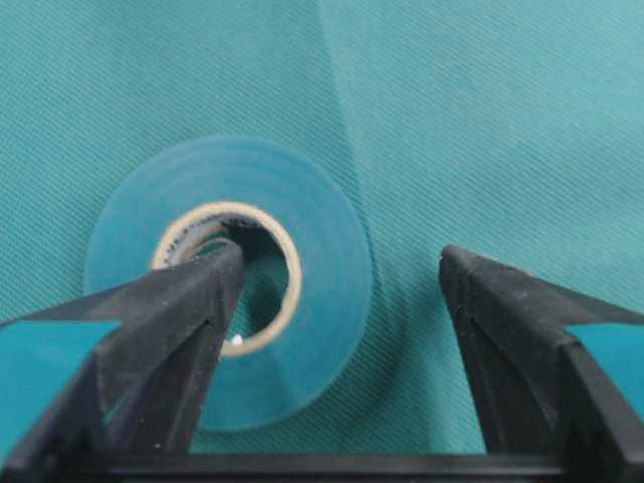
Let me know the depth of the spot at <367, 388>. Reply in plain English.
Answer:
Maybe 6.6in.
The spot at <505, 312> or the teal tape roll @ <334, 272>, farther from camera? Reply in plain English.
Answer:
It would be the teal tape roll @ <334, 272>.
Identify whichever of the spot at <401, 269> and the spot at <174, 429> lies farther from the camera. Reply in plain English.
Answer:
The spot at <401, 269> is the farther one.
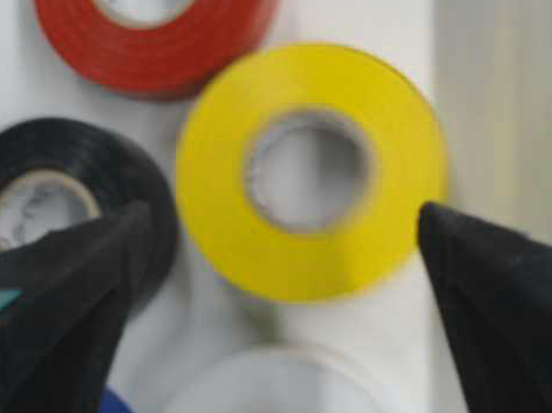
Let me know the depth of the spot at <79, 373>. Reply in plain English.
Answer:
Maybe 5.2in.
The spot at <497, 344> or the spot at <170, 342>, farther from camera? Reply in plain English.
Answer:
It would be the spot at <170, 342>.
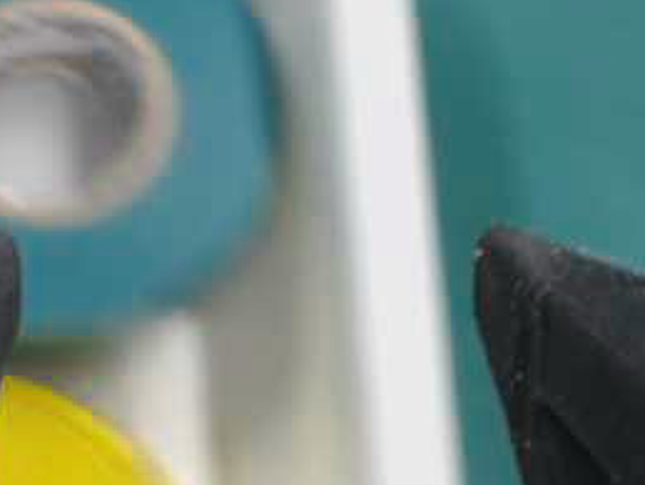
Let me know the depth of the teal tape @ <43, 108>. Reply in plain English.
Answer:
Maybe 10.1in.
